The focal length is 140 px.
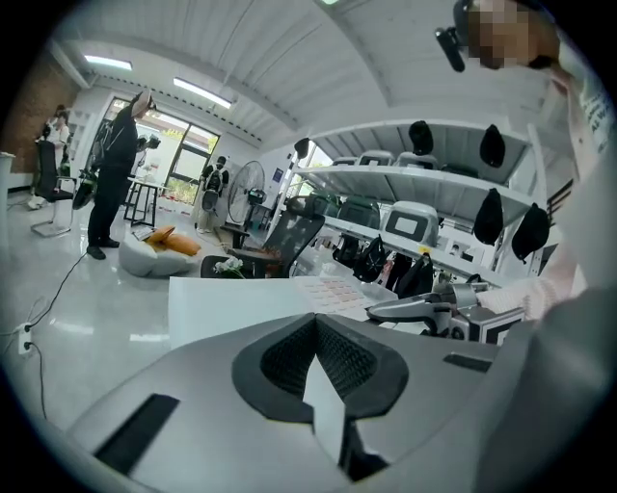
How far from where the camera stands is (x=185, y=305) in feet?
0.825

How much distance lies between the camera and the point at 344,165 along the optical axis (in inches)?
47.72

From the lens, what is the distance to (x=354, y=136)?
3.685 ft

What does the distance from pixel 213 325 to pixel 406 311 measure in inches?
13.60

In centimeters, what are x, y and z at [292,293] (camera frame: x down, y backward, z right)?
(17.8, -52.4, -6.9)

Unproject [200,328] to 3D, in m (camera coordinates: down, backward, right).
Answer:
(0.163, -0.220, -0.216)

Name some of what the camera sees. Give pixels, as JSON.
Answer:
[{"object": "standing fan", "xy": [248, 189]}]

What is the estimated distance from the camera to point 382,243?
2.399 ft

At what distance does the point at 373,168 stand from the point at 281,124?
3.042 meters

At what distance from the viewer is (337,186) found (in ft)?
4.922

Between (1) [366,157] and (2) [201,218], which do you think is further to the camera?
(2) [201,218]

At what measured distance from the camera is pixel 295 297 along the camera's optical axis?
1.649ft

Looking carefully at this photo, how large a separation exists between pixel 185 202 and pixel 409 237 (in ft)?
15.616

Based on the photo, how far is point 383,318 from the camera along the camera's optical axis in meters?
0.174

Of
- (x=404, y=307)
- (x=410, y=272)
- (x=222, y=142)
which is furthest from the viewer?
(x=222, y=142)

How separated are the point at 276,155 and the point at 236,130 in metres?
1.432

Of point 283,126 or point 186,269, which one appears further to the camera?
point 283,126

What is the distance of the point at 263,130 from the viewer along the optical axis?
311.1 centimetres
